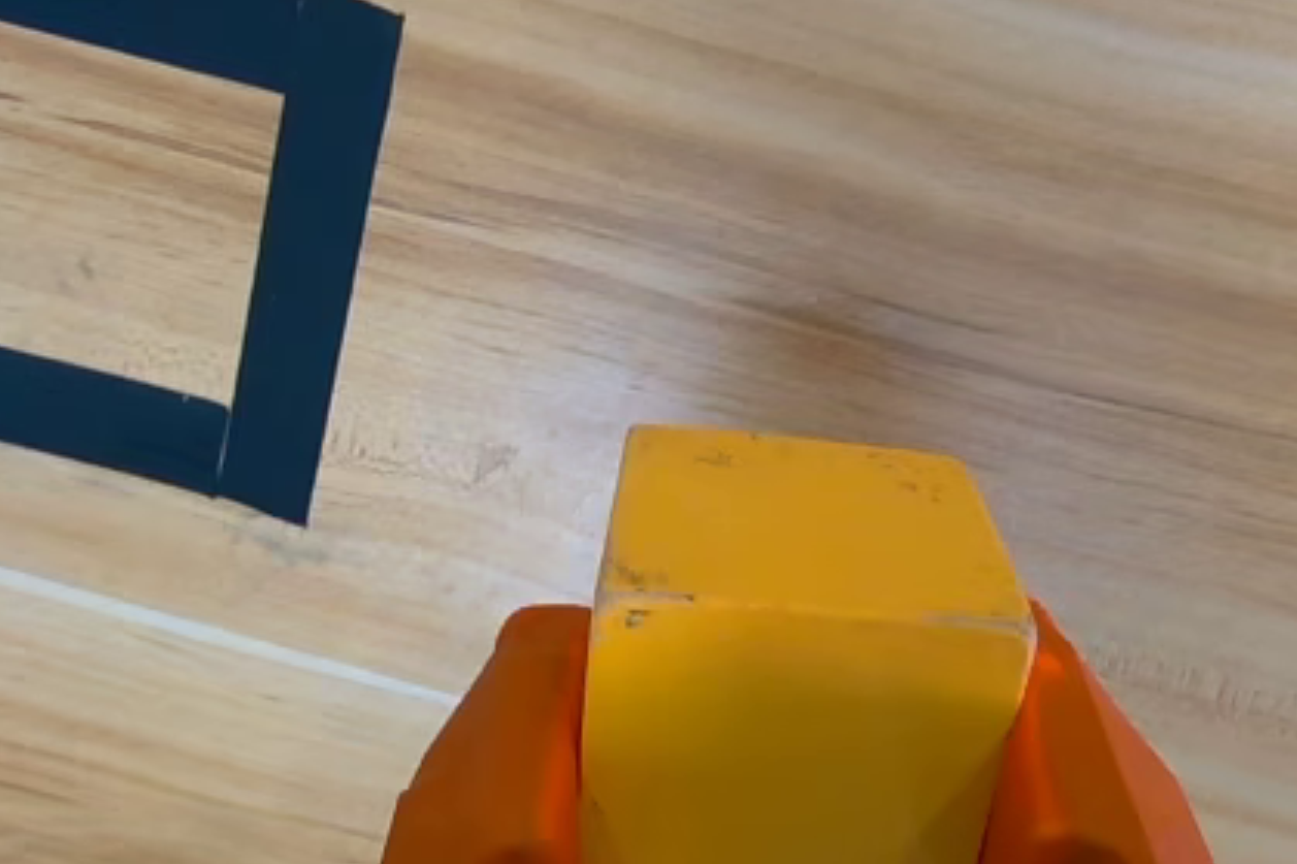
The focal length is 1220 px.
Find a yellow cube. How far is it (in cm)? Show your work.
Pixel: (812, 651)
Edges: (588, 663), (1013, 711)
Size in the image = sqrt((1013 - 588)**2 + (711 - 663)**2) = 428 px
Real size ~ 4.3 cm
Distance = focal length * real size / size in the image = 1220 * 4.3 / 428 = 12.3 cm
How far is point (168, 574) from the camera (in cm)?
25.7
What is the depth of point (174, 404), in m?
0.247
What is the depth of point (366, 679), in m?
0.260
